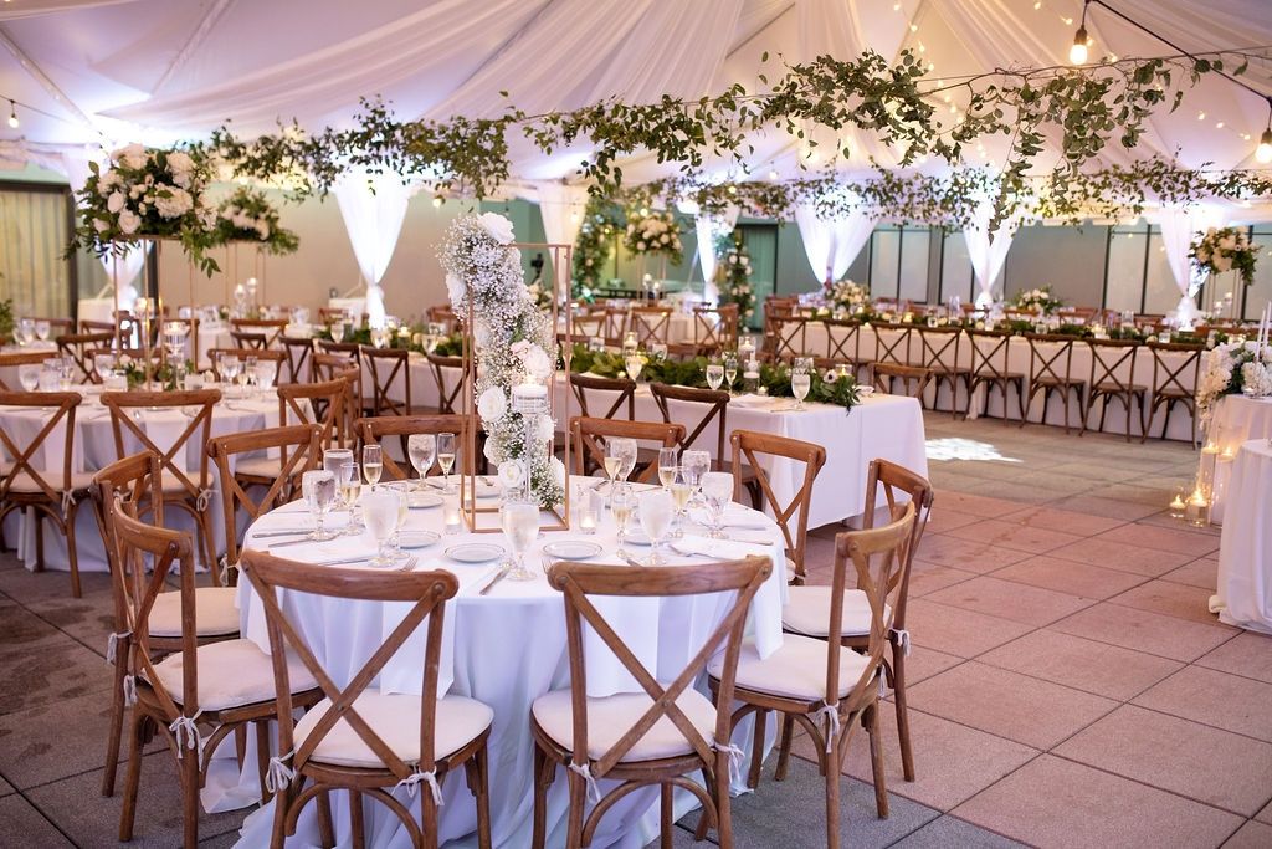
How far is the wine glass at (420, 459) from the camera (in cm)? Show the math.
Endpoints: (421, 433), (421, 485)
Physical span ≈ 16.1 cm
Span in the image = 485 − 433 = 52 px
Focal length ≈ 1130 px
Distance = focal length × physical span ÷ span in the image = 1130 × 16.1 ÷ 52 = 349.9 cm
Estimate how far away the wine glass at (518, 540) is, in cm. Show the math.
Endpoints: (520, 500), (520, 580)
Physical span ≈ 19.4 cm
Span in the image = 580 − 500 = 80 px
Distance = focal length × physical span ÷ span in the image = 1130 × 19.4 ÷ 80 = 274.0 cm
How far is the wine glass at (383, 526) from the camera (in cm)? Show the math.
Endpoints: (382, 487), (378, 566)
Physical span ≈ 19.6 cm
Span in the image = √((382 − 378)² + (566 − 487)²) = 79 px
Distance = focal length × physical span ÷ span in the image = 1130 × 19.6 ÷ 79 = 280.4 cm
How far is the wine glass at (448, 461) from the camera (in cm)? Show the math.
Endpoints: (444, 432), (446, 489)
Physical span ≈ 17.5 cm
Span in the image = √((446 − 444)² + (489 − 432)²) = 57 px
Distance = focal length × physical span ÷ span in the image = 1130 × 17.5 ÷ 57 = 346.9 cm
